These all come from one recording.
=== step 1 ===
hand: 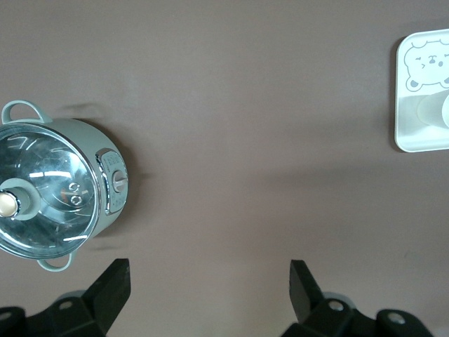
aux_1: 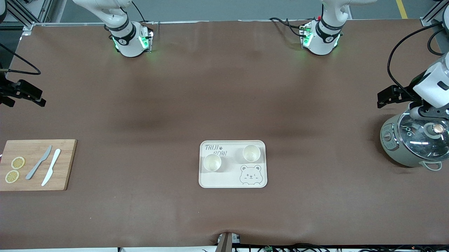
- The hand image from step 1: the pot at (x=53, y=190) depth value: 19.9in
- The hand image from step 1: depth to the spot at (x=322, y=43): 20.3in
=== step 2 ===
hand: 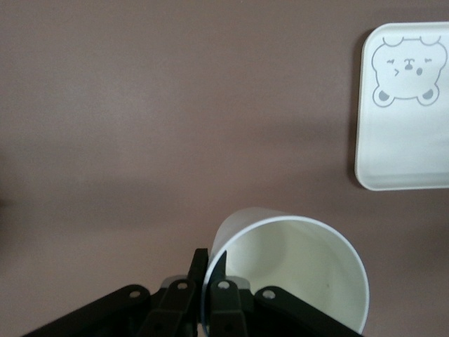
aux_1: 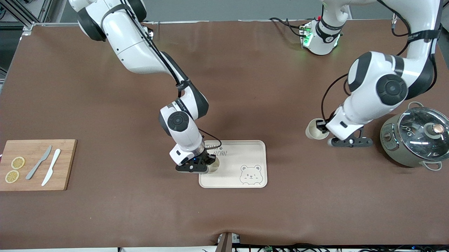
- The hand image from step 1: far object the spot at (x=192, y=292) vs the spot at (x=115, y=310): The spot at (x=192, y=292)
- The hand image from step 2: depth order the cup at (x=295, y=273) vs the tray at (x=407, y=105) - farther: The tray
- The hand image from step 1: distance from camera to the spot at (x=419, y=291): 23.9in
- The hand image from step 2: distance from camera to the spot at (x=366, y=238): 16.4in
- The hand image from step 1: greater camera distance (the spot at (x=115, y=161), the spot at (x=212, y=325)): The spot at (x=212, y=325)
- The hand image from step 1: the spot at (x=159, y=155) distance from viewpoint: 22.5in
